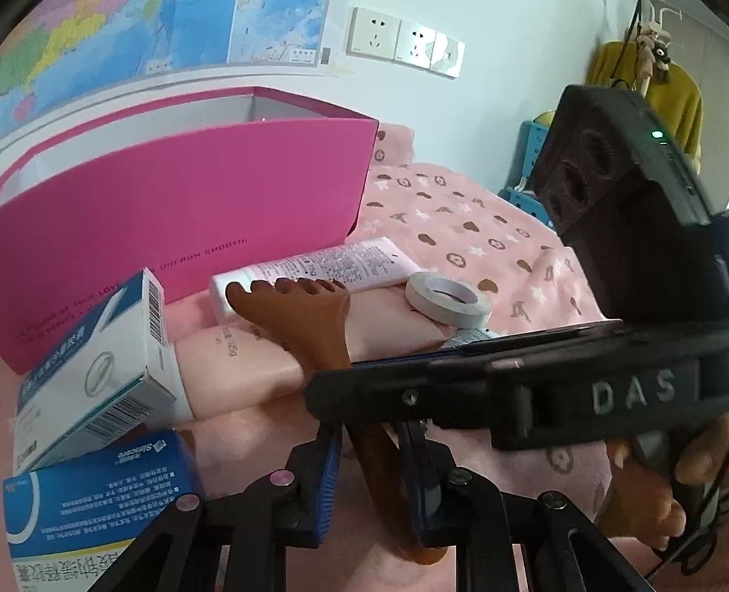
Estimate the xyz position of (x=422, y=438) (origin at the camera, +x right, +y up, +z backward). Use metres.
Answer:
(0.018, -0.044, -0.091)

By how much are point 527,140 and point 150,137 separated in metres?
0.90

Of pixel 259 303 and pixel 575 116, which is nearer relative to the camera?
pixel 575 116

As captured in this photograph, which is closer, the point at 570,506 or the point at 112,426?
the point at 570,506

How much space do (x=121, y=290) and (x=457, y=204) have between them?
1.197ft

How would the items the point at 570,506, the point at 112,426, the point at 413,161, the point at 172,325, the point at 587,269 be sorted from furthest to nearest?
the point at 413,161 → the point at 172,325 → the point at 587,269 → the point at 112,426 → the point at 570,506

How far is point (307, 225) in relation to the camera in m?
0.22

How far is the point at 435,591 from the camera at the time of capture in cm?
7.9

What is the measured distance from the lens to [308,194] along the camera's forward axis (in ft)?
0.66

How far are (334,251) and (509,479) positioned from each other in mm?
169

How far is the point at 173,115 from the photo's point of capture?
272mm

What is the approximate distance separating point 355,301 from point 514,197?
0.82 m

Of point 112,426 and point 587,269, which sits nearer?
point 112,426

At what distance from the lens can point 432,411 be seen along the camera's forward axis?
0.08 m

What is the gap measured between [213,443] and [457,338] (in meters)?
0.14

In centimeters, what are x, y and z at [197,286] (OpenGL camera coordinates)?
(-10.9, 0.9, -18.7)

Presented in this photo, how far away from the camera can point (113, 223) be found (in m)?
0.12

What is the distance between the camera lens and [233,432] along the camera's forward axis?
0.405ft

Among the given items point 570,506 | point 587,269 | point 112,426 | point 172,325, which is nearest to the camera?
point 570,506

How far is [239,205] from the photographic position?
0.17 m

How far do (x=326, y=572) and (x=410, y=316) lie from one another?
0.469ft

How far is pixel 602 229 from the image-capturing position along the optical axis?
90 millimetres

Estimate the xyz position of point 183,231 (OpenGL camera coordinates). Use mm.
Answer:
(-103, 40, -157)
